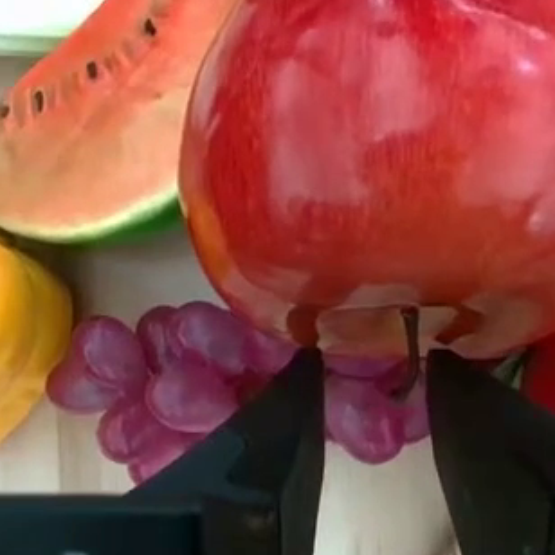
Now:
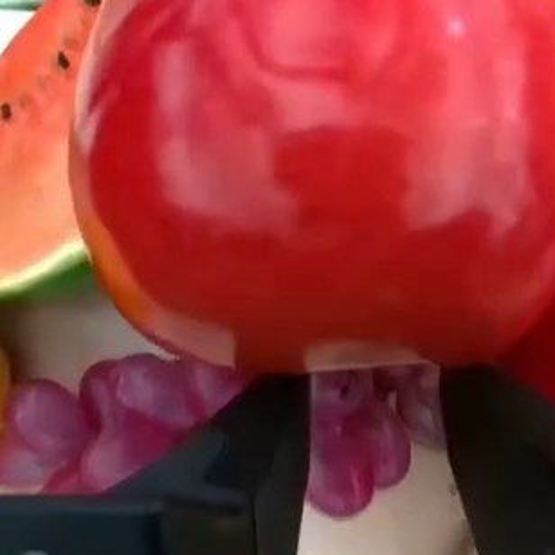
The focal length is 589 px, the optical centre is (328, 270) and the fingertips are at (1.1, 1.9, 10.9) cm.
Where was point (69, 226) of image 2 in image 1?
[147, 182]
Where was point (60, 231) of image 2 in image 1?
[137, 186]
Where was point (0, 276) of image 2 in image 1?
[77, 222]
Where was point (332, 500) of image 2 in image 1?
[366, 446]
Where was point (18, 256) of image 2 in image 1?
[95, 205]
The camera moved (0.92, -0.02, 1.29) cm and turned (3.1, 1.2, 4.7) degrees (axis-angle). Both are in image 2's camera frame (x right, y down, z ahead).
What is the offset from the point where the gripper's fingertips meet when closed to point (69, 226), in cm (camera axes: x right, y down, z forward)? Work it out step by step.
Same point in image 1: (147, 182)
Lens distortion: small
With the camera's turn undone = (147, 182) rotated by (-3.1, -1.2, -4.7) degrees = (129, 229)
Disparity in x = 129 − 69 = 60 px
Pixels from centre = 129 − 328 = -199 px
Depth = (focal length × move right − pixels from centre × move ahead) ÷ disparity = (589 × 0.92 − (-199) × 1.29) ÷ 60 = (541.88 − (-256.71)) ÷ 60 = 798.59 ÷ 60 = 13.3 cm
Right of the camera = (x − centre x) × depth ÷ focal length = (69 − 328) × 13.3 ÷ 589 = -5.8 cm
Down from the camera = (y − centre y) × depth ÷ focal length = (226 − 270) × 13.3 ÷ 589 = -1.0 cm
From the fingertips = (right, down, depth) − fingertips = (-5.8, -1.0, 13.3) − (1.1, 1.9, 10.9) = (-6.9, -2.9, 2.4) cm
Is that point where the fingertips would close? no
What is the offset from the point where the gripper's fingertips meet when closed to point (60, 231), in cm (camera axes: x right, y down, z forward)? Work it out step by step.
Same point in image 1: (137, 186)
Lens distortion: small
With the camera's turn undone = (137, 186) rotated by (-3.1, -1.2, -4.7) degrees = (119, 234)
Disparity in x = 119 − 60 = 59 px
Pixels from centre = 119 − 328 = -209 px
Depth = (focal length × move right − pixels from centre × move ahead) ÷ disparity = (589 × 0.92 − (-209) × 1.29) ÷ 59 = (541.88 − (-269.61)) ÷ 59 = 811.49 ÷ 59 = 13.8 cm
Right of the camera = (x − centre x) × depth ÷ focal length = (60 − 328) × 13.8 ÷ 589 = -6.3 cm
Down from the camera = (y − centre y) × depth ÷ focal length = (231 − 270) × 13.8 ÷ 589 = -0.9 cm
From the fingertips = (right, down, depth) − fingertips = (-6.3, -0.9, 13.8) − (1.1, 1.9, 10.9) = (-7.4, -2.8, 2.9) cm
Is that point where the fingertips would close? no
